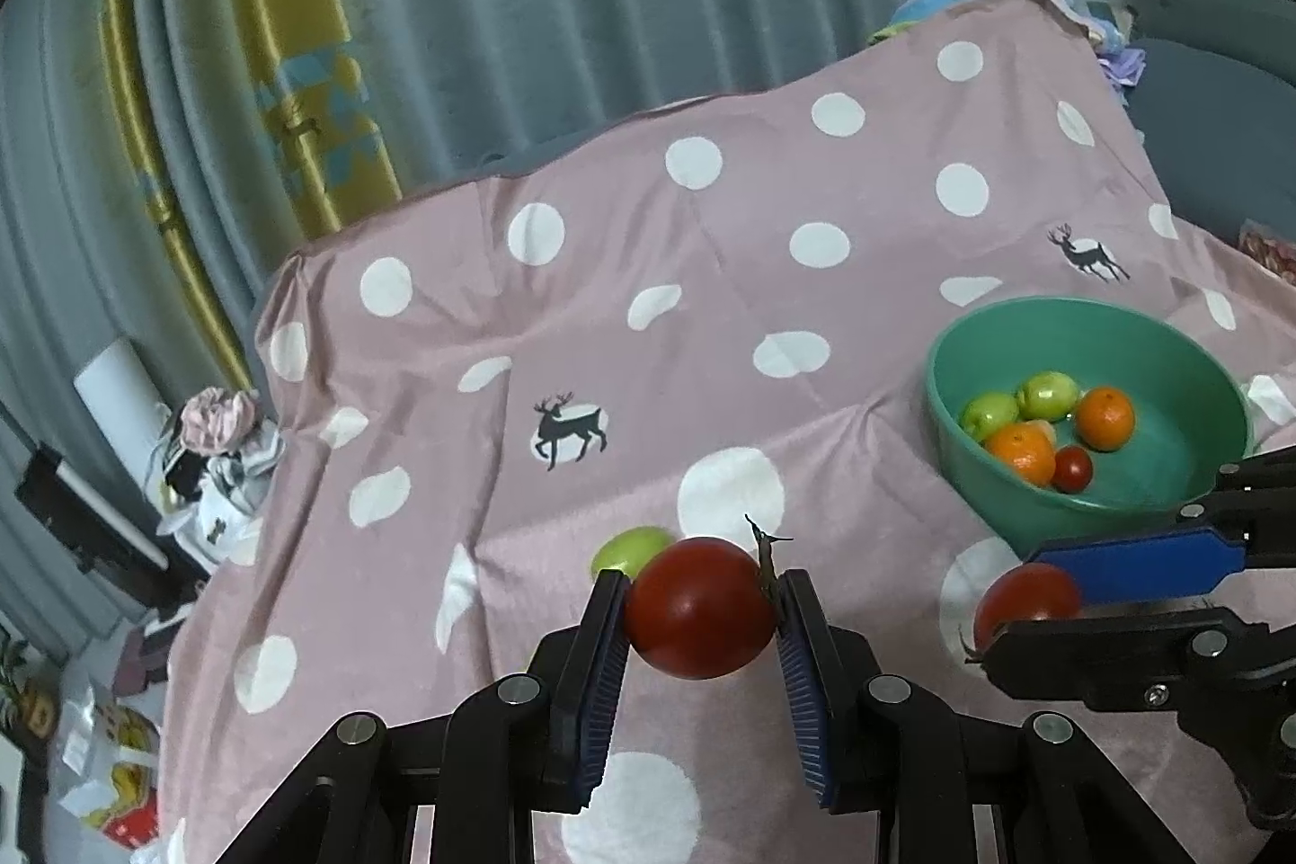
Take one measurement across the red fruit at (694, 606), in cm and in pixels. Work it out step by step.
Real span ≈ 2.8 cm
Endpoints: (672, 544), (719, 675)
Span in the image = √((719 - 672)² + (675 - 544)²) = 139 px
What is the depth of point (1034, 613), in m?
0.101
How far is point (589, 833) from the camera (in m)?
0.204
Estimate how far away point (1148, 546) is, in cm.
9.7
